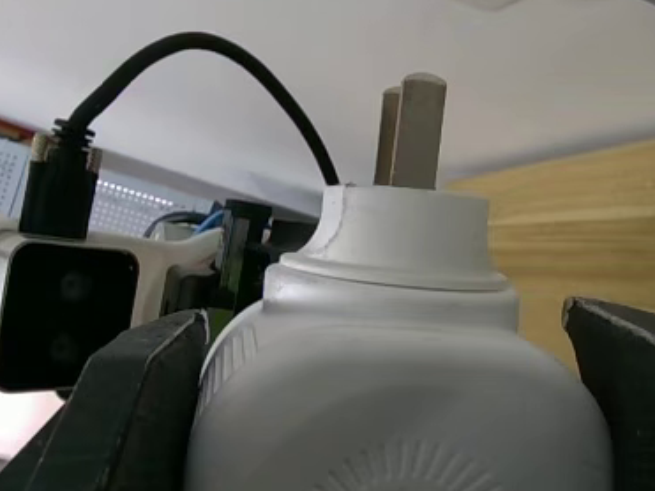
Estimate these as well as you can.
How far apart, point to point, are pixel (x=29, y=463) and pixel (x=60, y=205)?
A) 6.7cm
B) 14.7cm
B) 14.7cm
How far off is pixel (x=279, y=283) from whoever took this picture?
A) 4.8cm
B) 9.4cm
B) 9.4cm
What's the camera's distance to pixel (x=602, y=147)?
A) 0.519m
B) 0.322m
A) 0.519m
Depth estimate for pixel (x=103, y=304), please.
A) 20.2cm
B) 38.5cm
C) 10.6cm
A) 20.2cm
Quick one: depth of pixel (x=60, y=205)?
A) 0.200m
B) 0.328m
A) 0.200m
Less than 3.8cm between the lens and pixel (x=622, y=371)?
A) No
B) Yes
A) No
